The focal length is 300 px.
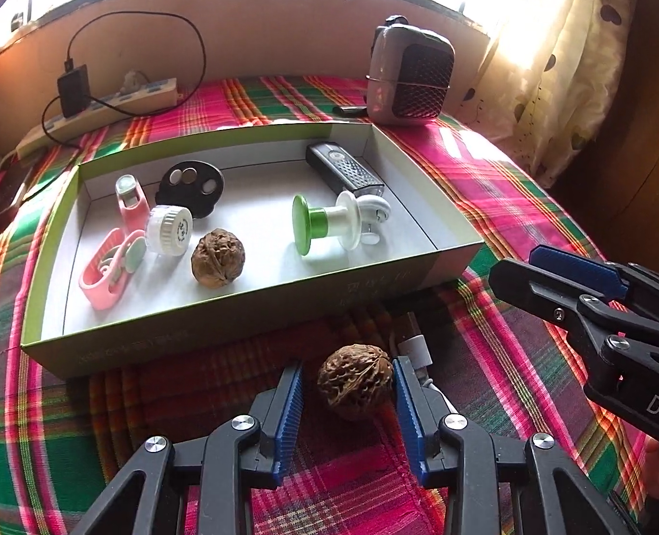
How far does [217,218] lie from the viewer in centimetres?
17.9

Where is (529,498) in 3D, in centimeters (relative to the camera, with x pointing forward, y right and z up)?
(4.3, 4.8, -5.6)

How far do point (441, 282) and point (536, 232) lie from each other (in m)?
0.16

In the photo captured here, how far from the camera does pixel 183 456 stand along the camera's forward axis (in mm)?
63

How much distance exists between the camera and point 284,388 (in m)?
0.10

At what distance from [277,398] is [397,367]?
0.05 meters

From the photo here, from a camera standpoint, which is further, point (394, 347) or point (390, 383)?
point (394, 347)

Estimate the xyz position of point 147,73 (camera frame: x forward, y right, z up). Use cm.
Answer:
(33.4, -29.4, 31.6)

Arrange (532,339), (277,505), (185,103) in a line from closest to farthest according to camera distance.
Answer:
(277,505), (532,339), (185,103)

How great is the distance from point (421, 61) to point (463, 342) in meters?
0.30

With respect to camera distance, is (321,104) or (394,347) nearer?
(394,347)

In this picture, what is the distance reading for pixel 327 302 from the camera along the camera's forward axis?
0.445 ft

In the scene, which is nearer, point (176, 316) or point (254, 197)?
point (176, 316)

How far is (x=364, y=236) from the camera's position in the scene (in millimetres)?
178

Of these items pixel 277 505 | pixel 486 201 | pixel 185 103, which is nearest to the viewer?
pixel 277 505

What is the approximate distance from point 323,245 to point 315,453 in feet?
0.38

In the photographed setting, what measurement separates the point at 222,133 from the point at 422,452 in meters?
0.22

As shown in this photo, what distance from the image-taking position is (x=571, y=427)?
0.387 ft

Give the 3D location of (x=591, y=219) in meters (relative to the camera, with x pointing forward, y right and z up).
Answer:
(0.602, 0.745, 0.158)

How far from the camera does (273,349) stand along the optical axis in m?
0.13

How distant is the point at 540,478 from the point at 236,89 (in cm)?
49.3

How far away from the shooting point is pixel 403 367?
0.10 meters

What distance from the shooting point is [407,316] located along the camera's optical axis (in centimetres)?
13.4
